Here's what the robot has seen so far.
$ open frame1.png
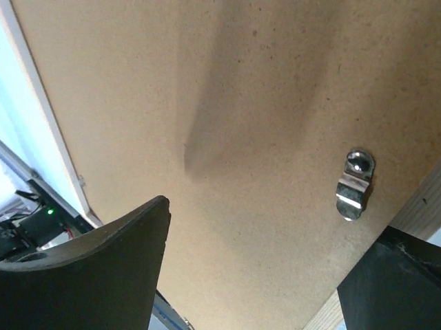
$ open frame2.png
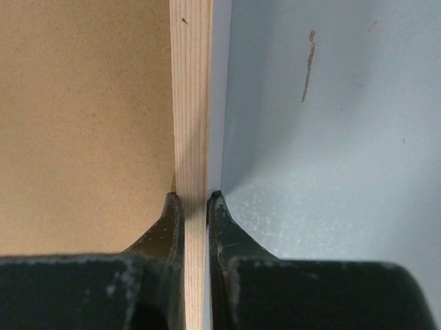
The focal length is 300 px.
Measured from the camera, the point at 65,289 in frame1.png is 6.7 cm away.
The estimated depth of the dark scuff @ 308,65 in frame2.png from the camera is 11.4 cm.
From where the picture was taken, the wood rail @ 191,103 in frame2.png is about 11.3 cm away.
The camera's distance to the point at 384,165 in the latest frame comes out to 12.3 cm.
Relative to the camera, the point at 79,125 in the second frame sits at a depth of 15.5 cm.
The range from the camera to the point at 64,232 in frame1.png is 62.0 cm.
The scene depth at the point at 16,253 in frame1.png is 54.2 cm.
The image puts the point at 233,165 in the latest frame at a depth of 14.5 cm.
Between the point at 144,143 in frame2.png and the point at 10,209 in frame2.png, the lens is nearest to the point at 144,143 in frame2.png.
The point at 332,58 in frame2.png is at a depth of 11.0 cm.
